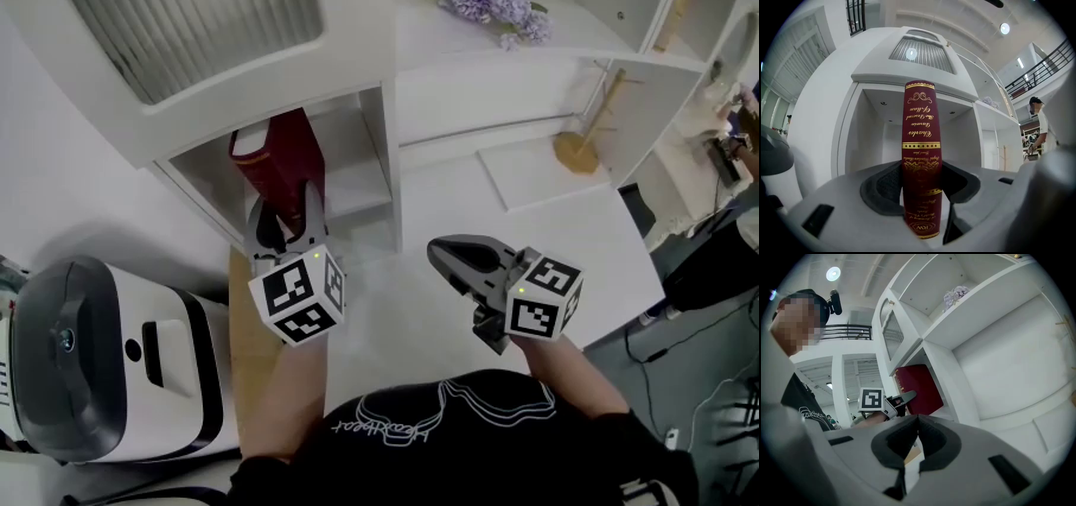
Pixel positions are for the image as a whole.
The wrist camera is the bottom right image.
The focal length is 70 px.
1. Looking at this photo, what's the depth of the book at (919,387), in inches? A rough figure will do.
12 inches
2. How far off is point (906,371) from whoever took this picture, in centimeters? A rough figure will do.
30 centimeters
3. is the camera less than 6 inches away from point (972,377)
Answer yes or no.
No
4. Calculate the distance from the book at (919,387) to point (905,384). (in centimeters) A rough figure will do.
6 centimeters
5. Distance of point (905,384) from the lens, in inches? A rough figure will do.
11 inches
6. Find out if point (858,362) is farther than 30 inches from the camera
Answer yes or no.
Yes
